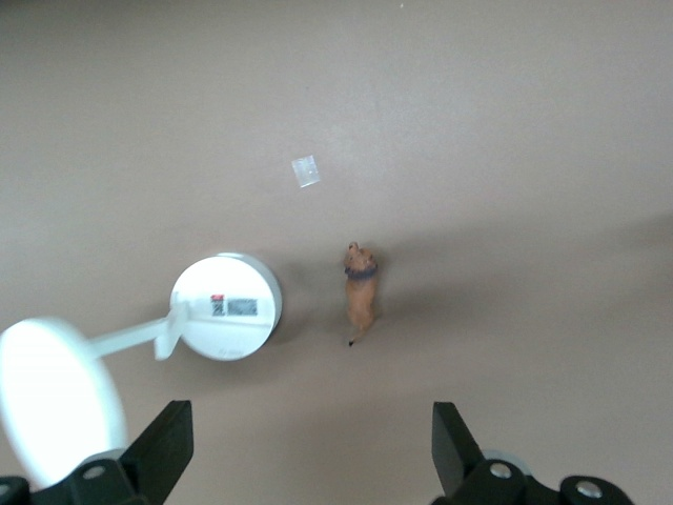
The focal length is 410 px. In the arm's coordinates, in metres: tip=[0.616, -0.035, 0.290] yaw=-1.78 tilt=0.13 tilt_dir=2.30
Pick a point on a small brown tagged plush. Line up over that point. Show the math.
Small brown tagged plush: at (361, 265)
Where the gripper would land: (348, 273)
Gap right in the image ≈ 0.012 m
Gap up in the image ≈ 0.009 m
Image right, in the arm's axes = (cos(yaw), sin(yaw)) = (cos(-1.78), sin(-1.78)) = (-0.208, -0.978)
Image up, in the arm's axes = (-sin(yaw), cos(yaw)) = (0.978, -0.208)
Move = gap right * image right + gap up * image up = 0.012 * (-0.208, -0.978) + 0.009 * (0.978, -0.208) = (0.006, -0.014) m
New position = tip + move = (0.616, -0.035) + (0.006, -0.014) = (0.622, -0.049) m
Distance to move = sqrt(0.006^2 + (-0.014)^2) = 0.015 m
Lined up before moving (within 0.02 m)? 0.015 < 0.02, so yes
